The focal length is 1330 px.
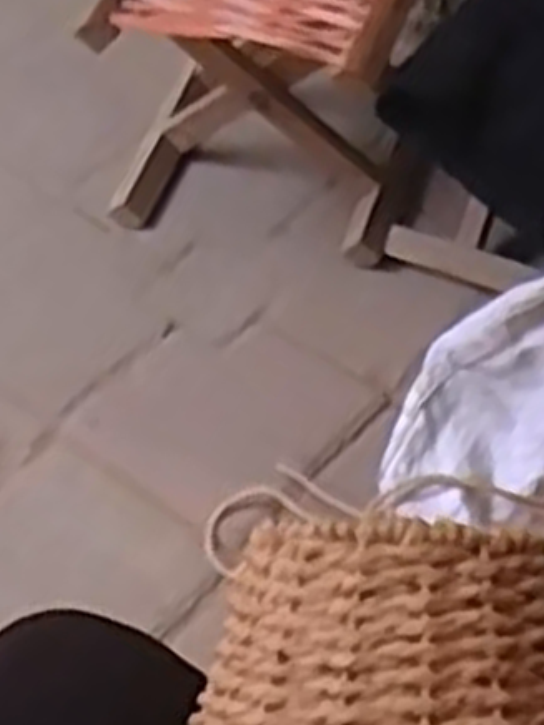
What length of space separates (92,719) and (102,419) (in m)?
0.733

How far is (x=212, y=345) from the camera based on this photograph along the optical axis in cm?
121.4

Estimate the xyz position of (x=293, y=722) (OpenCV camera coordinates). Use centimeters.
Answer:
(0.7, 10.7, 40.2)

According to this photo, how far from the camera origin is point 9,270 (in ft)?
4.244

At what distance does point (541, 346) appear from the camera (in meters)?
1.046

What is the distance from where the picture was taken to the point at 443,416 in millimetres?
1065

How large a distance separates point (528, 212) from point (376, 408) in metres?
0.221

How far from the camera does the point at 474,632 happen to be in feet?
1.319

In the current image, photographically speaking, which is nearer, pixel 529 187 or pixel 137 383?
pixel 529 187

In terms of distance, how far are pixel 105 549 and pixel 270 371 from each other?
0.223 m

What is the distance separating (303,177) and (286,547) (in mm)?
938

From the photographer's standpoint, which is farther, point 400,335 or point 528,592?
point 400,335

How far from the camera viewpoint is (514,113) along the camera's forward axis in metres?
1.059

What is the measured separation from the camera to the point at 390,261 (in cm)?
124.0

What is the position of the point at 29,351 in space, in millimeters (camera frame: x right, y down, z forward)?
(-217, -10, 1214)

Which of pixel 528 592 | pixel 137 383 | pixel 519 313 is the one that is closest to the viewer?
pixel 528 592

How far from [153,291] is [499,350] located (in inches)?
14.20

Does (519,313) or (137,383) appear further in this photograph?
(137,383)

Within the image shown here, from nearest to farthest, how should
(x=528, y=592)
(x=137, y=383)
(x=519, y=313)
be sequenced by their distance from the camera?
(x=528, y=592), (x=519, y=313), (x=137, y=383)

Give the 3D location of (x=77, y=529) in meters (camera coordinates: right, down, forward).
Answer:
(-0.154, 0.133, 1.082)

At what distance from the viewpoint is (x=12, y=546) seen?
1.068 m

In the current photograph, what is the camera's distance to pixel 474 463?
3.490 ft

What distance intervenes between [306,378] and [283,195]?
0.232 meters
